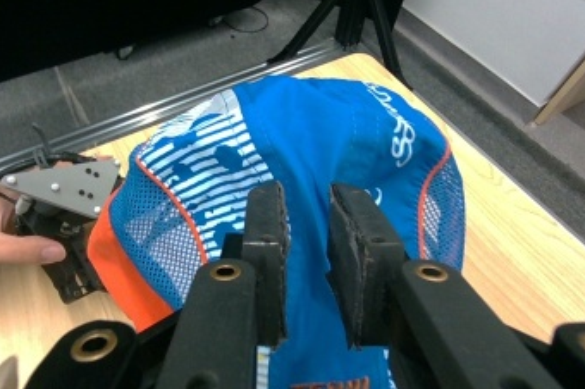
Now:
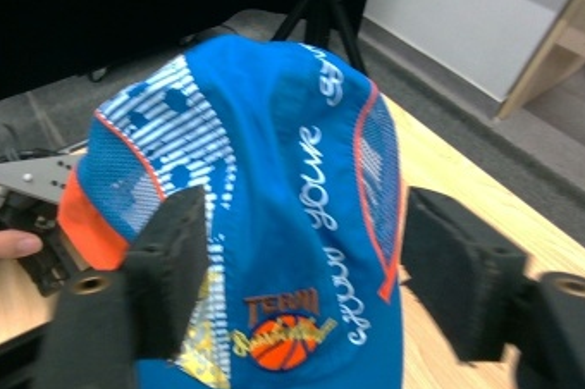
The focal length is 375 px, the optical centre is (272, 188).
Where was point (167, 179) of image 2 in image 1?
[210, 237]
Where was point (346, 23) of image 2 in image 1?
[383, 13]
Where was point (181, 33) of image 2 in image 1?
[209, 15]
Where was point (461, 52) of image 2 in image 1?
[502, 51]
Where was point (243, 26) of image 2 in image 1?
[273, 9]
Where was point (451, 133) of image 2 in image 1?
[483, 136]
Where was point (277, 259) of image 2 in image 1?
[332, 348]
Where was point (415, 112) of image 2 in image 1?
[446, 112]
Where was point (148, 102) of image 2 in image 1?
[196, 155]
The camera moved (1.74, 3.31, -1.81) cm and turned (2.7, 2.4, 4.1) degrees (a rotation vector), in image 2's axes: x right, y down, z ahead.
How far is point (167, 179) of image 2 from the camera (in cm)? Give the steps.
In image 1: (210, 237)
Lens distortion: small
With the camera's turn undone = (210, 237) rotated by (-2.7, -2.4, -4.1) degrees = (198, 260)
Shift in y = 260 - 179 = 81 px
Pixels from centre = 260 - 188 = 72 px
Depth = (focal length * move down - pixels from centre * move ahead) / shift = (375 * 3.31 - 72 * (-1.81)) / 81 = (1241.25 - (-130.32)) / 81 = 1371.57 / 81 = 16.9 cm
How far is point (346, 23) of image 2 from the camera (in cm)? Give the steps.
In image 1: (383, 13)
Lens distortion: small
With the camera's turn undone = (383, 13) rotated by (-2.7, -2.4, -4.1) degrees = (352, 29)
Shift in x = 352 - 346 = 6 px, too small to triangulate
Depth by eye: about 140.6 cm
